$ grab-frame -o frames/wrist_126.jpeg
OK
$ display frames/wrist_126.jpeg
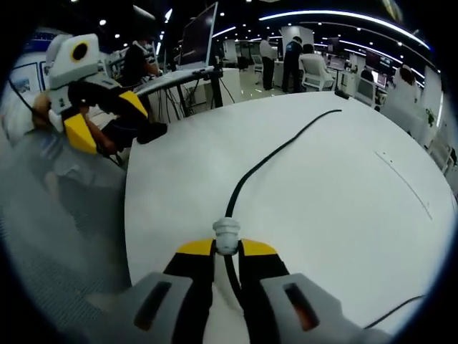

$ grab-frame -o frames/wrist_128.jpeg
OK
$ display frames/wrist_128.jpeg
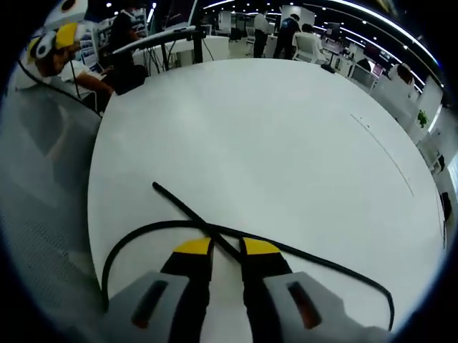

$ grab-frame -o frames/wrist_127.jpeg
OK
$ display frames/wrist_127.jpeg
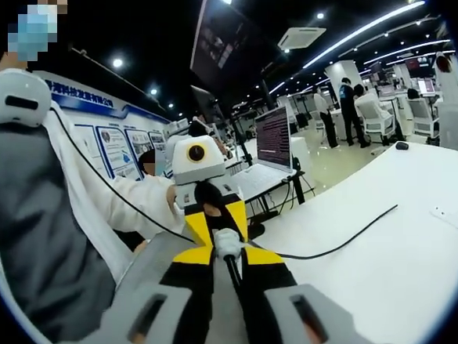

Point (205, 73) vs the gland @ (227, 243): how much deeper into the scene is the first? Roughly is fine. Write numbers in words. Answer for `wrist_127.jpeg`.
six hundred nineteen millimetres
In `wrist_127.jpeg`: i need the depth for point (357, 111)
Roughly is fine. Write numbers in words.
one thousand nine hundred ninety-two millimetres
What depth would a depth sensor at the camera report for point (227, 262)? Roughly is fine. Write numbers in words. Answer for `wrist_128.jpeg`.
one hundred fourteen millimetres
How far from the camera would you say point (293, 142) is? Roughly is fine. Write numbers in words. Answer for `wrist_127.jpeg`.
one thousand nine hundred thirty millimetres
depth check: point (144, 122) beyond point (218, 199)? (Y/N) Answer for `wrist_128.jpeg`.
Y
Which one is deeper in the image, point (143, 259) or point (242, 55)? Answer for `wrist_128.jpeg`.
point (242, 55)
